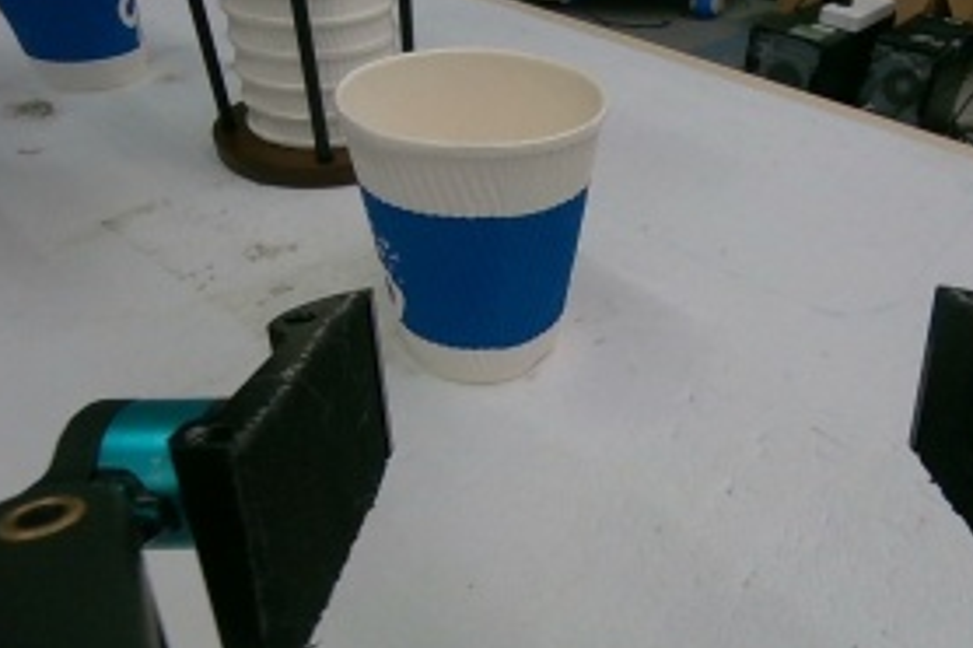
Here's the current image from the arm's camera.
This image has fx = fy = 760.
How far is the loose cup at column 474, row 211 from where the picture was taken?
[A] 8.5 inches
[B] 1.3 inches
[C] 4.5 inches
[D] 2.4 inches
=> A
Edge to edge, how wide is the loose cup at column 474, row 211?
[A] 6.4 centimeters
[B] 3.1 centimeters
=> A
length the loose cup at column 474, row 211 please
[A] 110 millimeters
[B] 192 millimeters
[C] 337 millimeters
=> A
